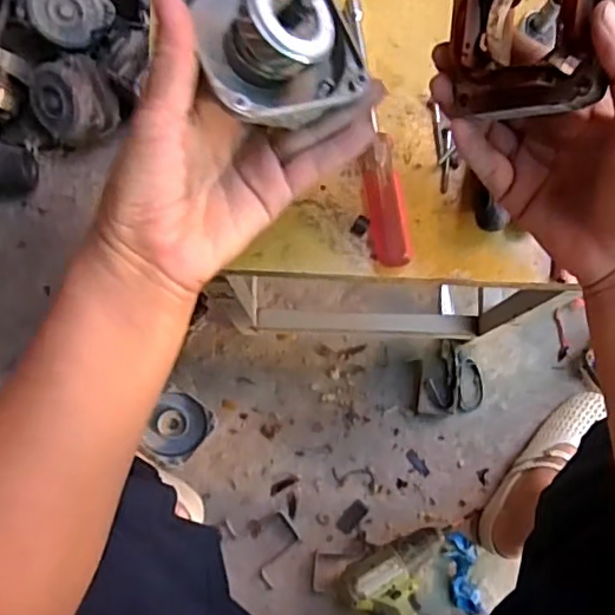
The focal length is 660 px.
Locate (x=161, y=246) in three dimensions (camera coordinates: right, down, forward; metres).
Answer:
(-0.066, -0.027, 0.340)

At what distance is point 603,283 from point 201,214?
0.208m

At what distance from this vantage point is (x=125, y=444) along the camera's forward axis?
1.163 feet

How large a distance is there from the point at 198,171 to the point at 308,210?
0.357 feet

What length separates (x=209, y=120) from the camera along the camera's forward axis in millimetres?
360

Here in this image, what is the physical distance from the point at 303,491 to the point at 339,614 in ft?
0.533

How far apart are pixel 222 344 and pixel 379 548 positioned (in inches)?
12.98

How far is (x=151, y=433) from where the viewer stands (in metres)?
0.852

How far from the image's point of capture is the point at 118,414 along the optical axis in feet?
1.133

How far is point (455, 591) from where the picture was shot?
0.816 m

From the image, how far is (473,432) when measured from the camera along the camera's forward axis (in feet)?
2.783

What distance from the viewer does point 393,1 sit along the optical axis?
473 mm

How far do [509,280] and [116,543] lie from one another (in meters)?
0.296

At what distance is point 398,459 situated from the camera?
2.780 ft

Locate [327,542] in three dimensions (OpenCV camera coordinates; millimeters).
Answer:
(30, 306, 831)

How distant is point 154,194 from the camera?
32.9 centimetres

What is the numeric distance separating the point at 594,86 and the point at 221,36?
7.25 inches

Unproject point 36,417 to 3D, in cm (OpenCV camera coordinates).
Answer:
(-12.0, 5.3, 32.9)
